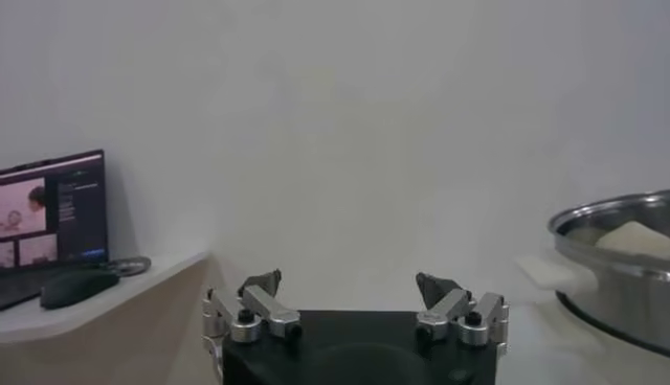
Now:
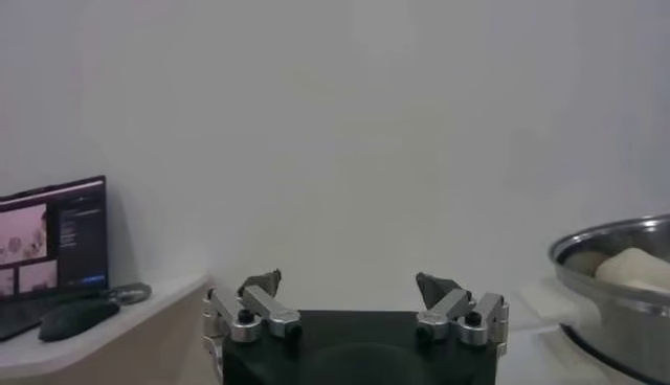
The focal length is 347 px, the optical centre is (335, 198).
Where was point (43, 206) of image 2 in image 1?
[41, 180]
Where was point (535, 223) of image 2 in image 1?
[535, 201]
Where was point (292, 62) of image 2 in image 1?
[292, 34]
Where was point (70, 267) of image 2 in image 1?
[70, 240]
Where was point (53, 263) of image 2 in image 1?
[53, 236]
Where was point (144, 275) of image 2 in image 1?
[144, 249]
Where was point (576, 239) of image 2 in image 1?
[576, 213]
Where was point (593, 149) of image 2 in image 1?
[596, 126]
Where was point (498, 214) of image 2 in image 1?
[498, 192]
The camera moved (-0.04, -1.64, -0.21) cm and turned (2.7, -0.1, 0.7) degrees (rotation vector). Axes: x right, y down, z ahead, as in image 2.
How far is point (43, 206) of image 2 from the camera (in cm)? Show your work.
In image 1: (41, 180)
Lens distortion: small
Without the rotation = (41, 180) rotated by (-2.7, 0.1, -0.7) degrees = (42, 200)
Parallax in y = 200 - 206 = -6 px, too small to triangulate
Depth ≈ 78.9 cm
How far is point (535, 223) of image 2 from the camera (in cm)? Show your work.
In image 1: (535, 201)
Lens distortion: small
Without the rotation = (535, 201) rotated by (-2.7, 0.1, -0.7) degrees = (536, 215)
Parallax in y = 215 - 223 = -8 px, too small to triangulate
Depth ≈ 66.1 cm
